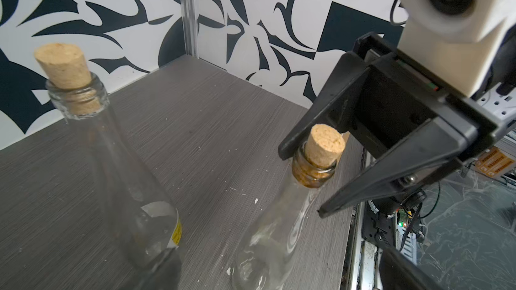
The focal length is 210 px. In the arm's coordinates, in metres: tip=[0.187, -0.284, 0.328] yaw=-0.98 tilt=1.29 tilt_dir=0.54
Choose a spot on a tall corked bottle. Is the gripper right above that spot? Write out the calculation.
Tall corked bottle: at (139, 210)
Going straight down, the gripper lands: below the image
Gap right in the image: about -0.123 m
Gap up in the image: about 0.079 m
Image right, in the arm's axes = (cos(yaw), sin(yaw)) = (cos(-0.98), sin(-0.98)) = (0.557, -0.830)
Image up, in the arm's axes = (-sin(yaw), cos(yaw)) = (0.830, 0.557)
Move = gap right * image right + gap up * image up = -0.123 * (0.557, -0.830) + 0.079 * (0.830, 0.557) = (-0.003, 0.146) m
Target = tip + move = (0.187, -0.284) + (-0.003, 0.146) = (0.184, -0.138) m
Length of the move = sqrt((-0.003)^2 + 0.146^2) = 0.146 m
Lined up (within 0.02 m)? 0.146 >= 0.02, so no
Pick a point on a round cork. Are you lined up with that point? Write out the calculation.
Round cork: at (325, 145)
Going straight down, the gripper lands: below the image
Gap right in the image: about 0.027 m
Gap up in the image: about 0.057 m
Image right, in the arm's axes = (cos(yaw), sin(yaw)) = (cos(-0.98), sin(-0.98)) = (0.557, -0.830)
Image up, in the arm's axes = (-sin(yaw), cos(yaw)) = (0.830, 0.557)
Move = gap right * image right + gap up * image up = 0.027 * (0.557, -0.830) + 0.057 * (0.830, 0.557) = (0.062, 0.009) m
Target = tip + move = (0.187, -0.284) + (0.062, 0.009) = (0.249, -0.275) m
Length of the move = sqrt(0.062^2 + 0.009^2) = 0.063 m
Lined up (within 0.02 m)? 0.063 >= 0.02, so no
